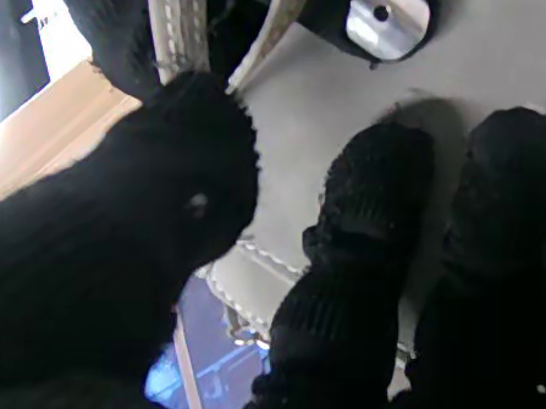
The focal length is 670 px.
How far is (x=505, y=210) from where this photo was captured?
10.4 cm

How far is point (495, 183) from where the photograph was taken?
4.07 inches

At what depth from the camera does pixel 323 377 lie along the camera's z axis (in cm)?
11.7

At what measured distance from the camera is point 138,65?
16.6 cm

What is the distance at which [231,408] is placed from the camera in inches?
25.86
